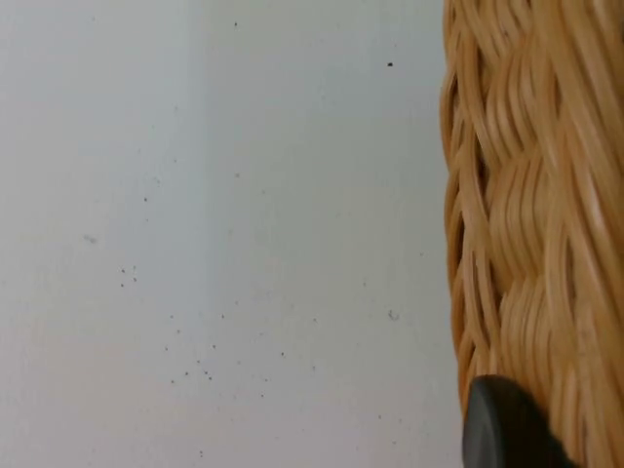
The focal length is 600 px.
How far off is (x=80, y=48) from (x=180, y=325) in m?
0.09

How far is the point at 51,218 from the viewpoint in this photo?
0.16 meters

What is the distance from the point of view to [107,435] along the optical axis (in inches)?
5.86

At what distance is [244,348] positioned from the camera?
0.538 ft

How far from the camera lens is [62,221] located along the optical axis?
15.9 cm

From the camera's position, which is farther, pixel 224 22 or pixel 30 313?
pixel 224 22

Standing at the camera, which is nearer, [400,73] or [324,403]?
[324,403]

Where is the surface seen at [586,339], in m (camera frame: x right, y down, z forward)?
(0.037, 0.013, 0.082)

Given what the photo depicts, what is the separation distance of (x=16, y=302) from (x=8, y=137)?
4.4 cm

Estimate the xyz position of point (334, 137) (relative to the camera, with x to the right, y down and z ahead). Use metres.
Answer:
(0.006, -0.034, 0.188)

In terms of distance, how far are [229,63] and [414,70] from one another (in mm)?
61

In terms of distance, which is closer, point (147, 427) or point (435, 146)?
point (147, 427)

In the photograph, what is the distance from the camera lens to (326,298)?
17.4 cm

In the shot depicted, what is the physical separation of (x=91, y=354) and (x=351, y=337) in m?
0.07

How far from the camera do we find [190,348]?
16.0 cm

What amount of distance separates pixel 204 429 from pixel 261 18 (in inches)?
4.97

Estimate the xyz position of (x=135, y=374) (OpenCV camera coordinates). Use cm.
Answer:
(-4.6, 3.3, 15.4)

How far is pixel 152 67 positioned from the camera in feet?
0.58

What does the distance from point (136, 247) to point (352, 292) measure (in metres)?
0.06

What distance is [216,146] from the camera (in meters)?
0.18

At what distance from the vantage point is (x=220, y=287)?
0.17m
